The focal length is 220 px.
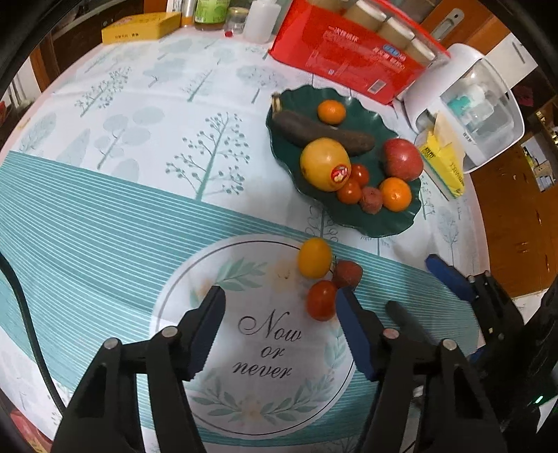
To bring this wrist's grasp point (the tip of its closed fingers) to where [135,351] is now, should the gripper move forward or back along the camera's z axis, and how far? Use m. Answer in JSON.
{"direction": "back", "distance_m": 0.067}

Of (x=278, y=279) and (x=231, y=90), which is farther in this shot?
(x=231, y=90)

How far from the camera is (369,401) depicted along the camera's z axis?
18.0cm

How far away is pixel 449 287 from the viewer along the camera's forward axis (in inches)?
5.53

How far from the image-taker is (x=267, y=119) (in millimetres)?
215

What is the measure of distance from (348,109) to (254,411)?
0.418 metres

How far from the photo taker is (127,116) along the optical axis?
0.620ft

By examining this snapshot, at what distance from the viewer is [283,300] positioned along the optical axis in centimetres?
18.9

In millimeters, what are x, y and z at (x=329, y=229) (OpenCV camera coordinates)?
(56, -7, 226)

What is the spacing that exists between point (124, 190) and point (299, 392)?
0.261m

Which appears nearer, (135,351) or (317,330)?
(135,351)

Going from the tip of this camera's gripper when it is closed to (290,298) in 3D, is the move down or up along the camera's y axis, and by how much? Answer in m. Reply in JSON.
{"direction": "down", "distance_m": 0.022}

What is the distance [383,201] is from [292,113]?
153 mm

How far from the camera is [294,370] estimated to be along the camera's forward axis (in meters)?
0.172

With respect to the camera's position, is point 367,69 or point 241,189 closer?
point 241,189

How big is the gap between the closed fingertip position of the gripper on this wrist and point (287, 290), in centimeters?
6.5

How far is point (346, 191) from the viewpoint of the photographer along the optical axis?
21.8 centimetres

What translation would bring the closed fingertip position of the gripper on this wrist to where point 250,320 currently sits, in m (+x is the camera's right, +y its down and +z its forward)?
(-0.024, 0.038, 0.044)

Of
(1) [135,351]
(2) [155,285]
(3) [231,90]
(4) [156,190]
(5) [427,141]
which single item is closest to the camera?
(1) [135,351]

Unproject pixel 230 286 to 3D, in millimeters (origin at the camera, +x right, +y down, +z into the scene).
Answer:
(-41, 44, 178)

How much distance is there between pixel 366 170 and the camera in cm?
23.2

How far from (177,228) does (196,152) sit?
0.087m

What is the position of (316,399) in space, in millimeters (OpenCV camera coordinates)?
(39, 164, 167)

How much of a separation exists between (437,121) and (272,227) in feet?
1.302

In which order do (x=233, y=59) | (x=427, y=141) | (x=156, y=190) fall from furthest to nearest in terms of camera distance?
(x=427, y=141) > (x=233, y=59) > (x=156, y=190)

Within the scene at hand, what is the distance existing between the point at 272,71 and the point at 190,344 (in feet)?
1.298

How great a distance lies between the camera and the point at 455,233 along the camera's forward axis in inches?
12.79
